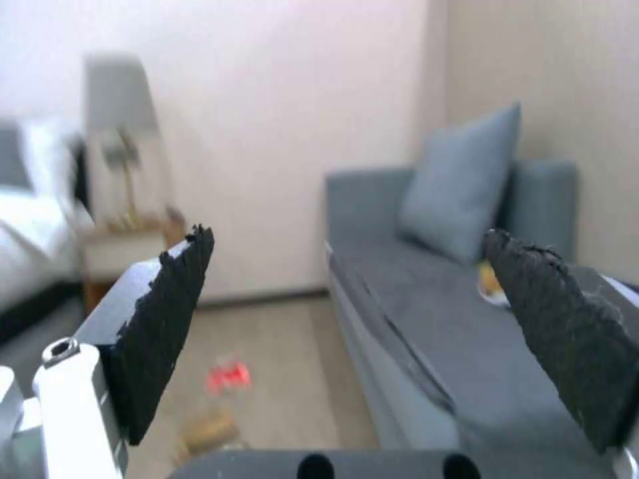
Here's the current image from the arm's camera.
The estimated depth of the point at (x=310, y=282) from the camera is two hundred six centimetres.
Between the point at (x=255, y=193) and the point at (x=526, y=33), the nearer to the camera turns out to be the point at (x=526, y=33).
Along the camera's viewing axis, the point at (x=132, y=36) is one hundred sixty-five centimetres out.
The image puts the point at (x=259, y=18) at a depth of one hundred seventy-three centimetres.
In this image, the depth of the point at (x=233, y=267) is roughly one hundred ninety-five centimetres.
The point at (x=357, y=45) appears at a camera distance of one hundred eighty-four centimetres.
